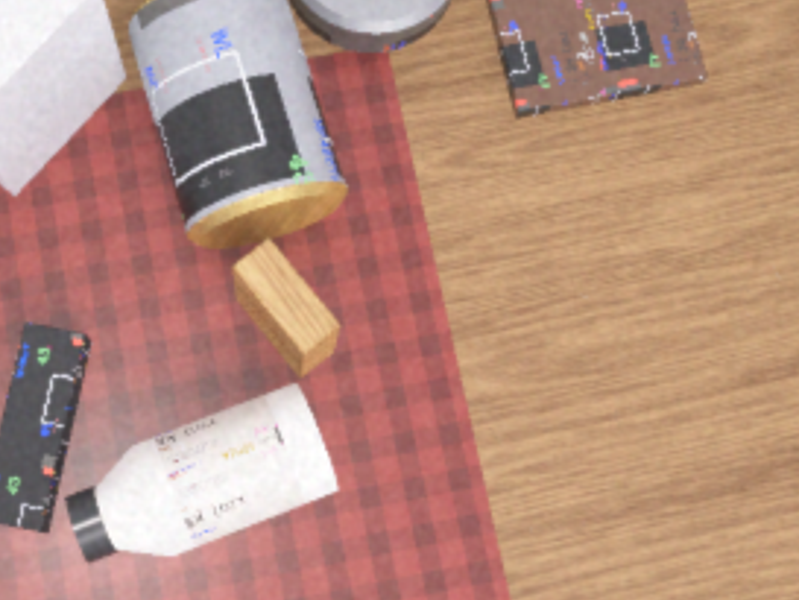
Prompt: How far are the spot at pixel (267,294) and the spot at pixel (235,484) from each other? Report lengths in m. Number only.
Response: 0.081

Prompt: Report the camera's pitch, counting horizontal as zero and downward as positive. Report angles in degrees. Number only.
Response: 79

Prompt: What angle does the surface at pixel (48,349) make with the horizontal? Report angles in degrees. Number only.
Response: 0

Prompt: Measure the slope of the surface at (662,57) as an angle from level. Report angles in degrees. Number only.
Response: 0

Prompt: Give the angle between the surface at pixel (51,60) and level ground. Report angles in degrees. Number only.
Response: 90

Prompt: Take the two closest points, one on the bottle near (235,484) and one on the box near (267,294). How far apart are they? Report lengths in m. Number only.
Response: 0.006

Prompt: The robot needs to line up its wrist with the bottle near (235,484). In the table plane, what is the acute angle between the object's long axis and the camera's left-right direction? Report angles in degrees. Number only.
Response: 22

